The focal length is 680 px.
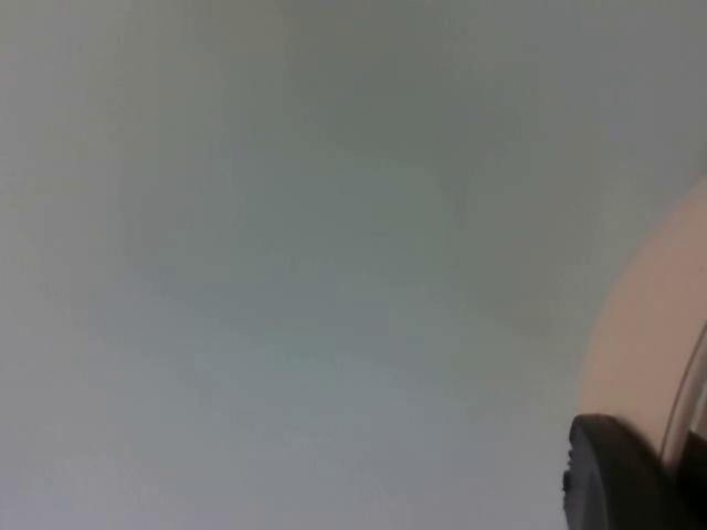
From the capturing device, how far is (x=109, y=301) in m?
0.265

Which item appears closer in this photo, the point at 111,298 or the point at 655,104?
the point at 655,104

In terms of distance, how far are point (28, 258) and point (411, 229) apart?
15.0 centimetres

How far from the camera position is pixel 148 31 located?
25.2cm

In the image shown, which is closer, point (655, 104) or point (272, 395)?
point (655, 104)

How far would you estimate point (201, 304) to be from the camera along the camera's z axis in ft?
0.858

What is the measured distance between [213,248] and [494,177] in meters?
0.108

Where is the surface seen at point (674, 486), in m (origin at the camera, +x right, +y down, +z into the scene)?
(0.044, 0.029, 0.095)

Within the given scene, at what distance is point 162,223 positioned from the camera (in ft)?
0.851

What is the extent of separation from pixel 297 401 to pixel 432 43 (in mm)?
142

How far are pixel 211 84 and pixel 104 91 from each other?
4.1 centimetres

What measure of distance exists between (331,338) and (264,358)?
0.090 feet

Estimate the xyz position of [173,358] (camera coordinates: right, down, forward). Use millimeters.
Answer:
(-72, 32, 265)

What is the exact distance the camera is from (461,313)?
25.2cm

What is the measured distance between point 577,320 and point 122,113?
0.186 meters

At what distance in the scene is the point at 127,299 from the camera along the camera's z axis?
10.40 inches

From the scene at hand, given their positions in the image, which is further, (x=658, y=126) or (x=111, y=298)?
(x=111, y=298)

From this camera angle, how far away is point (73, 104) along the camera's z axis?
0.258 metres

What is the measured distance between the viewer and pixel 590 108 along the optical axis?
0.779 ft

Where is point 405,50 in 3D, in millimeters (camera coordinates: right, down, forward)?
(17, -81, 243)

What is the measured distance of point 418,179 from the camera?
0.248m
